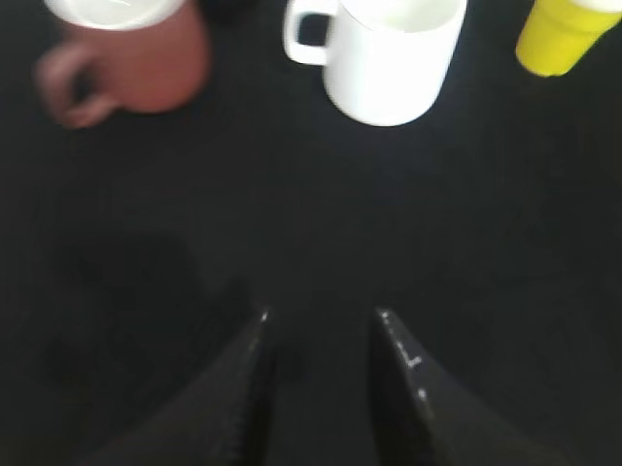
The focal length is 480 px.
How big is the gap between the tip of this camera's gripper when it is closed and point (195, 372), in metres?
0.19

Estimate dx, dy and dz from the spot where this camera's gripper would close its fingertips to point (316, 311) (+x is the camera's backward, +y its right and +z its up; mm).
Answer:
(-187, 1, -29)

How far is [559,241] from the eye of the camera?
333mm

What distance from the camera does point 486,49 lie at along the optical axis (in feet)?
1.34

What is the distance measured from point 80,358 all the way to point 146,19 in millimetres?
214

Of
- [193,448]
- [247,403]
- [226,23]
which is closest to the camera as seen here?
[193,448]

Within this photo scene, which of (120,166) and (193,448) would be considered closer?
(193,448)

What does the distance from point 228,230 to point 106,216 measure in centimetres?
8.5

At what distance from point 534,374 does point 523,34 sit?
0.884 ft

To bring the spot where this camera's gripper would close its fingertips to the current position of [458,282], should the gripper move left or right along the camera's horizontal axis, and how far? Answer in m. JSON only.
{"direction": "right", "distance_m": 0.095}

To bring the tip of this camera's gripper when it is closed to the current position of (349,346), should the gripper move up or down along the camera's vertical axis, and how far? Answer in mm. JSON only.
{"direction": "down", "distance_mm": 49}

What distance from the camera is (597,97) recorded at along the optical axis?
0.39 m

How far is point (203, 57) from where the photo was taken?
35.1cm

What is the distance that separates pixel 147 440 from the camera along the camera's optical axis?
0.07m

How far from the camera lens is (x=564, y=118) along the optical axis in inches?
14.97

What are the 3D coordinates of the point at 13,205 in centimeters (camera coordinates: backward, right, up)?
(-33.2, -20.5, 0.8)

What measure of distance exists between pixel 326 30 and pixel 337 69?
83mm

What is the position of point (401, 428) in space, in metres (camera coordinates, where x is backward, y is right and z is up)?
(-0.096, 0.018, -0.042)

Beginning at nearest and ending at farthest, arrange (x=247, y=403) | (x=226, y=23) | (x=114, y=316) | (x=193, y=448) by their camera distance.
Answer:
(x=193, y=448) < (x=247, y=403) < (x=114, y=316) < (x=226, y=23)

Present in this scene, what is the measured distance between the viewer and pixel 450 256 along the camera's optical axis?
1.068 feet

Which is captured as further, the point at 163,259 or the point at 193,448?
the point at 163,259

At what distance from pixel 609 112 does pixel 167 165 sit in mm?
347

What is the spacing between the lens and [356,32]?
308 millimetres

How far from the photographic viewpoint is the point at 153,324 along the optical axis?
301 mm

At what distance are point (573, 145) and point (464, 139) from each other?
8.4cm

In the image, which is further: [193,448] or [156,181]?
[156,181]

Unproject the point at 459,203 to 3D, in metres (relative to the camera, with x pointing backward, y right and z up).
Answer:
(-0.343, 0.106, 0.010)
